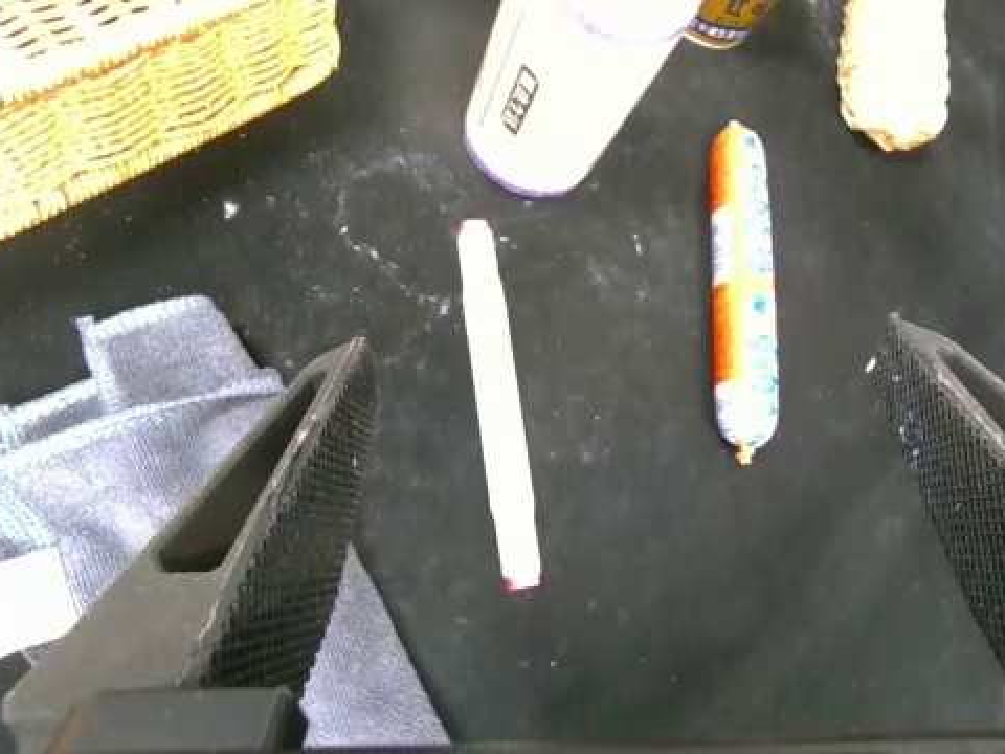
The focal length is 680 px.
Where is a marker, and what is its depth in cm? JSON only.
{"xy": [497, 403], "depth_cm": 27.4}
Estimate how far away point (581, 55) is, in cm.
23.5
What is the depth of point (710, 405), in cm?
31.7
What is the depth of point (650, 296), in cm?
32.3
